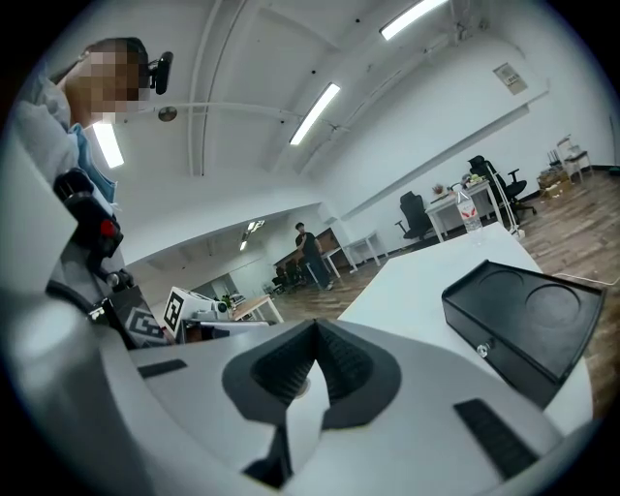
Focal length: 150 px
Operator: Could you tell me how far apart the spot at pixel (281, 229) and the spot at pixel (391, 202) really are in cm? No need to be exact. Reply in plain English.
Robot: About 372 centimeters.
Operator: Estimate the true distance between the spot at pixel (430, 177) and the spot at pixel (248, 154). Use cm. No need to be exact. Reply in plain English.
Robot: I get 362 centimeters.
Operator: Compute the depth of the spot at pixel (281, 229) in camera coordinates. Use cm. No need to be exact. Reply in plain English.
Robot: Approximately 522 centimeters.
